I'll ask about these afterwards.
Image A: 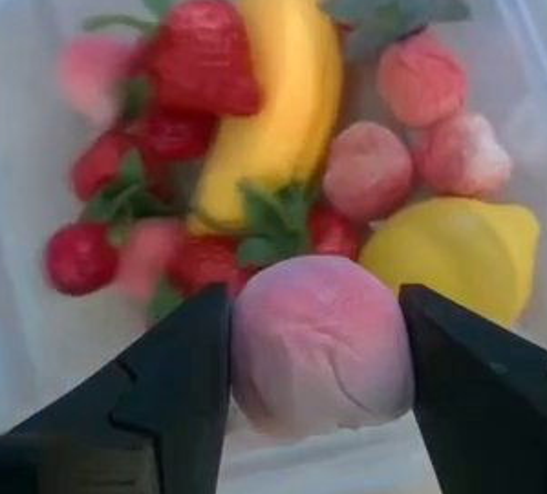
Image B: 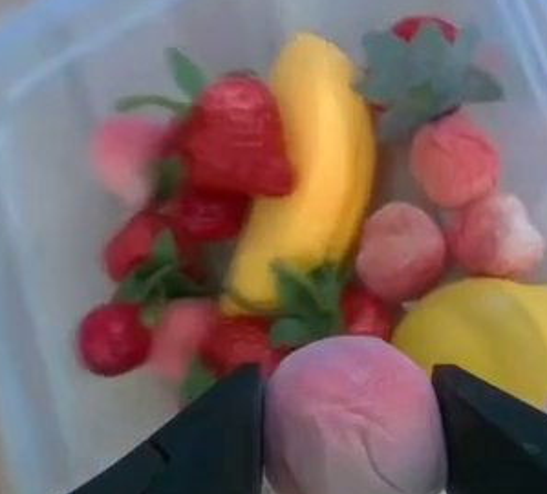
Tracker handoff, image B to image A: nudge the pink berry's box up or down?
up
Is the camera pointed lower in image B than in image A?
no
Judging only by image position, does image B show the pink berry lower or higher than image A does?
lower
